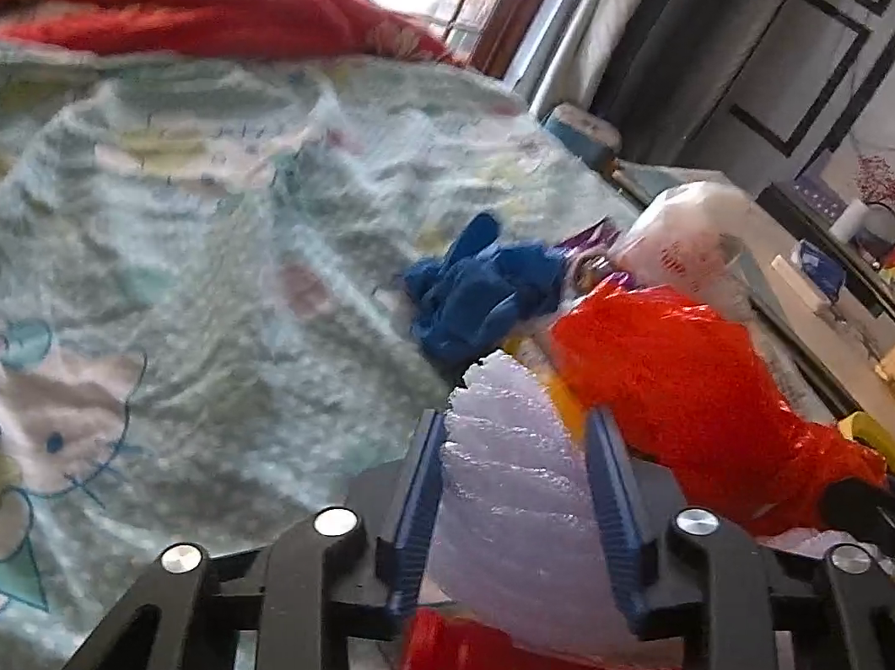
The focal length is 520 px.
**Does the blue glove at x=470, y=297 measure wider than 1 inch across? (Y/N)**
Y

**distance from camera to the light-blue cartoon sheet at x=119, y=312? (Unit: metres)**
Roughly 0.156 metres

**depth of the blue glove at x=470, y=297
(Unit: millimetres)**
Roughly 197 millimetres

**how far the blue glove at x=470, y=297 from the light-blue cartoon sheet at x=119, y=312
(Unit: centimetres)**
Roughly 13.9 centimetres

